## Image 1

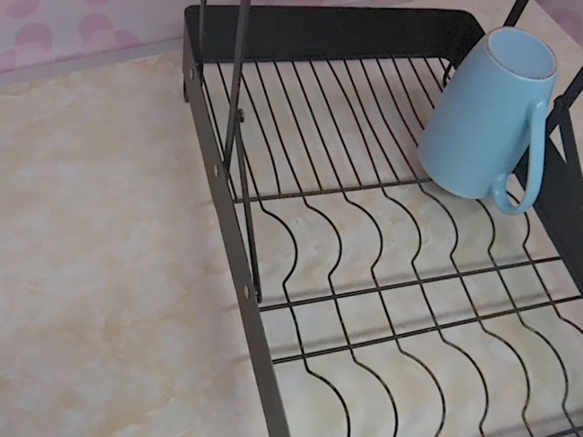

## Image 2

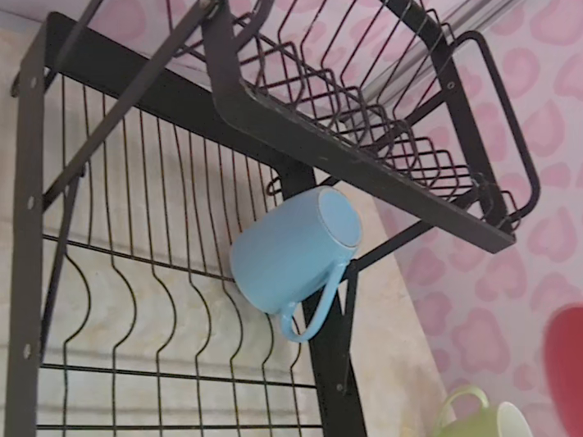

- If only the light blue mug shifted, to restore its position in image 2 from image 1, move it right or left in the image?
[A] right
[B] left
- [B] left
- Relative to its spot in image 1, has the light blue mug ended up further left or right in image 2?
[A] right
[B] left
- [B] left
